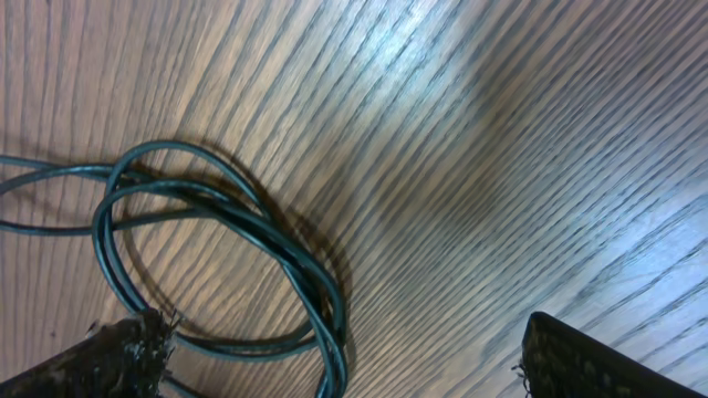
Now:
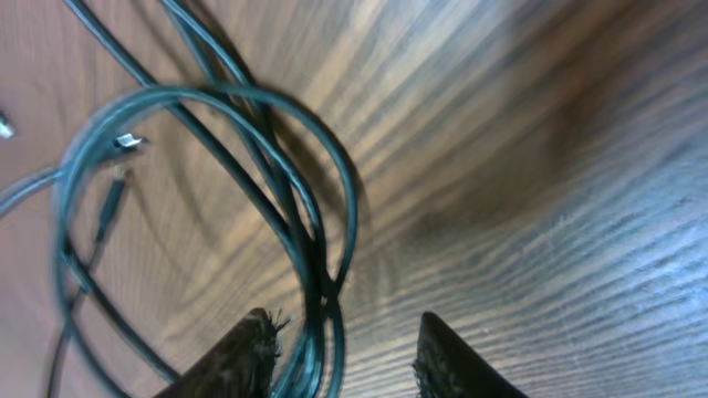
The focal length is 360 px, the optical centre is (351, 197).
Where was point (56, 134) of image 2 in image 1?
out of view
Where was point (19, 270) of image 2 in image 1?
out of view
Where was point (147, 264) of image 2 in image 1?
out of view
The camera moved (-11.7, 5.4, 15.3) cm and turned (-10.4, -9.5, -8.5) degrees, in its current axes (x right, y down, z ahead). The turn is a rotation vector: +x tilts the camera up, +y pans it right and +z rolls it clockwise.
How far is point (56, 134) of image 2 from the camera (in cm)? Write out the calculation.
In image 1: out of view, so can't triangulate
Estimated depth ~ 21.6 cm
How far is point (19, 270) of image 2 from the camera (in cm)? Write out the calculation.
In image 1: out of view, so can't triangulate
Estimated depth ~ 44.8 cm
